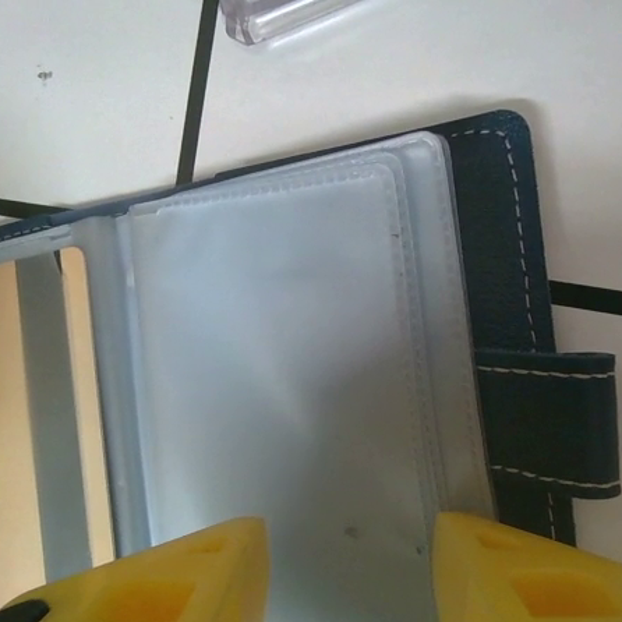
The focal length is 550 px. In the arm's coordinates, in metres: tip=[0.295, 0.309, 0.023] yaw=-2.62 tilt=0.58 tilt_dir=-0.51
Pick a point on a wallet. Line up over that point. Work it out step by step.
Wallet: at (303, 342)
Going straight down, the gripper lands at: (359, 534)
Error right in the picture: about -0.009 m
Error up in the picture: about 0.034 m
Picture right, in the arm's axes = (cos(yaw), sin(yaw)) = (cos(-2.62), sin(-2.62)) = (-0.867, -0.498)
Picture up, in the arm's axes = (-sin(yaw), cos(yaw)) = (0.498, -0.867)
Move = error right * picture right + error up * picture up = -0.009 * (-0.867, -0.498) + 0.034 * (0.498, -0.867) = (0.025, -0.025) m
Target = tip + move = (0.295, 0.309) + (0.025, -0.025) = (0.320, 0.284) m
Length of the move = sqrt(0.025^2 + (-0.025)^2) = 0.035 m
Already lined up (within 0.02 m)? 0.035 >= 0.02, so no
